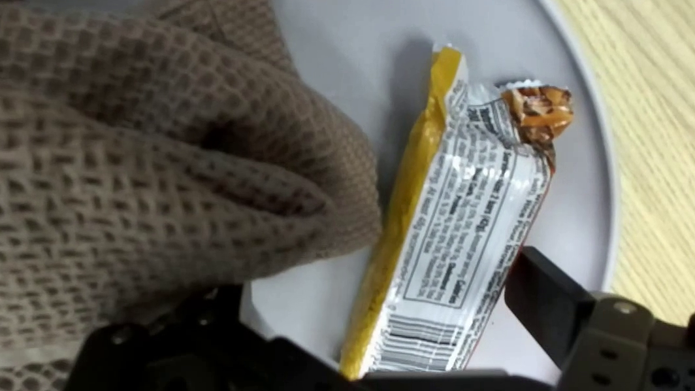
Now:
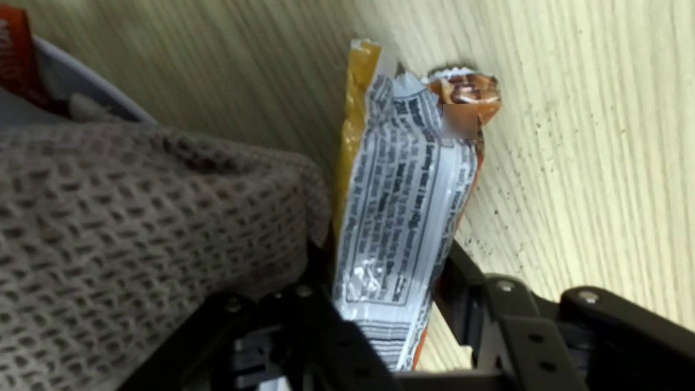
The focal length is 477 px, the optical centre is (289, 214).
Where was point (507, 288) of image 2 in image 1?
on the gripper
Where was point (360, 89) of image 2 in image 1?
moved
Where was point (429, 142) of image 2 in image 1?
moved
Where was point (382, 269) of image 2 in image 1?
moved
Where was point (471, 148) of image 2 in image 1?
moved
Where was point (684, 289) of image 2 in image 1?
out of view
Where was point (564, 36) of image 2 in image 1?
out of view
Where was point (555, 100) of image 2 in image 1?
out of view
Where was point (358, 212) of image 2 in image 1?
moved
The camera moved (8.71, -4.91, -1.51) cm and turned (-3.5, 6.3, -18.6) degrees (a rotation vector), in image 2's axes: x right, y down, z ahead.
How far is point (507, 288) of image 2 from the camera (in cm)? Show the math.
In image 1: it moves with the camera, so can't triangulate
Depth ≈ 12.3 cm
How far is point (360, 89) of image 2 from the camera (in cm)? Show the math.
In image 1: it moved, so can't triangulate
Depth ≈ 13.2 cm
